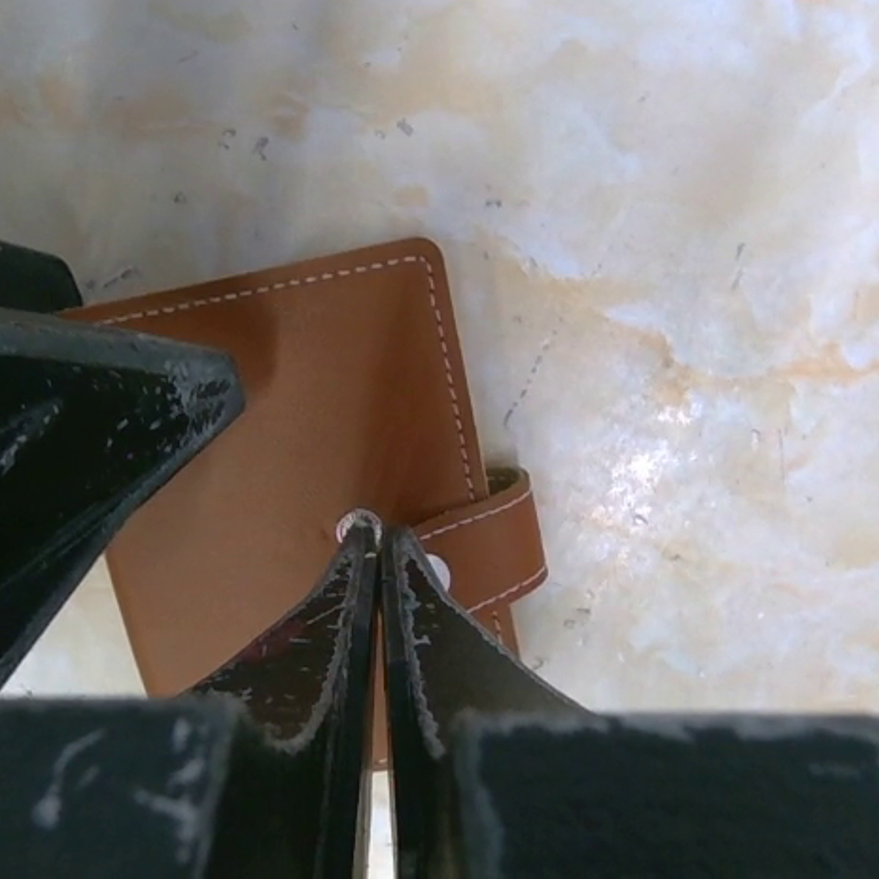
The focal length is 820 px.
Prompt: distance from fingertips to the strap?
Response: 2.0 cm.

Prompt: would 3 cm of forward travel leave the gripper short of the brown card holder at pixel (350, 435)
(Y/N)
Response: N.

Prompt: Need the left-right offset of the brown card holder wrt the fingertips.
Response: 0.6 cm left.

